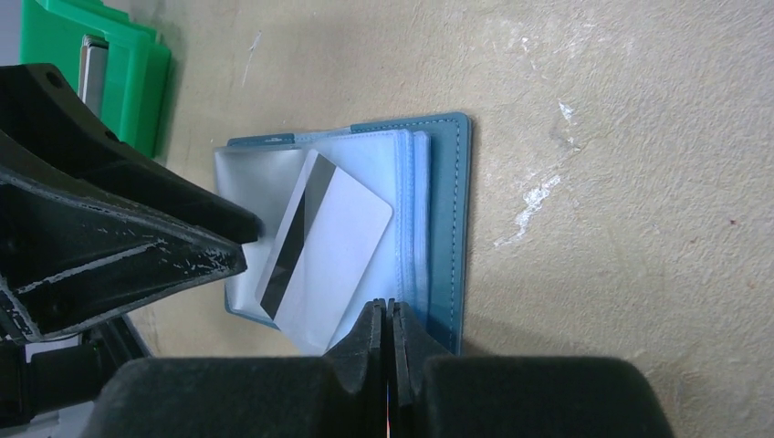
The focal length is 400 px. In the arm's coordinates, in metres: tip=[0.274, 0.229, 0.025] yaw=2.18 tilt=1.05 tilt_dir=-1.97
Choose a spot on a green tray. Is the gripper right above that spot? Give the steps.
Green tray: pixel (130, 88)
Spot straight below the gripper: (398, 293)
Offset right in the image: about -0.255 m
Offset up in the image: about 0.136 m
Image right, in the arm's axes = (cos(yaw), sin(yaw)) = (cos(2.18), sin(2.18)) = (-0.572, 0.820)
Image up, in the arm's axes = (-sin(yaw), cos(yaw)) = (-0.820, -0.572)
Move = offset right * image right + offset up * image up = -0.255 * (-0.572, 0.820) + 0.136 * (-0.820, -0.572) = (0.034, -0.287) m
Goal = tip + move = (0.274, 0.229) + (0.034, -0.287) = (0.308, -0.058) m
Length of the move = sqrt(0.034^2 + (-0.287)^2) = 0.289 m
Lined up (within 0.02 m)? 0.289 >= 0.02, so no
